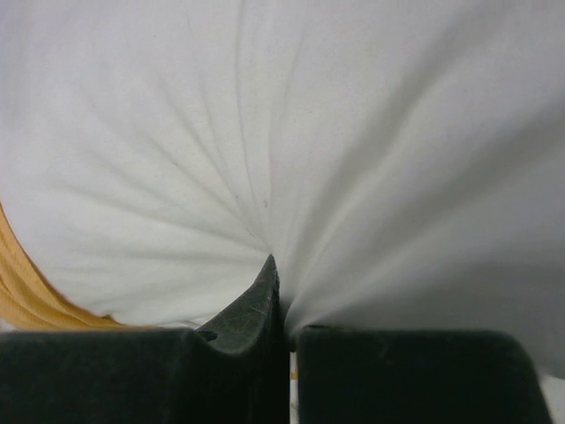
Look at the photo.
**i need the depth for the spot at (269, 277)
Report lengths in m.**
Approximately 0.115 m

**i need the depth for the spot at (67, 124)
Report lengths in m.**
Approximately 0.198 m

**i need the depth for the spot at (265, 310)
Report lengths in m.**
Approximately 0.089 m

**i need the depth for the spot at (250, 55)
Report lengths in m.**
Approximately 0.125 m

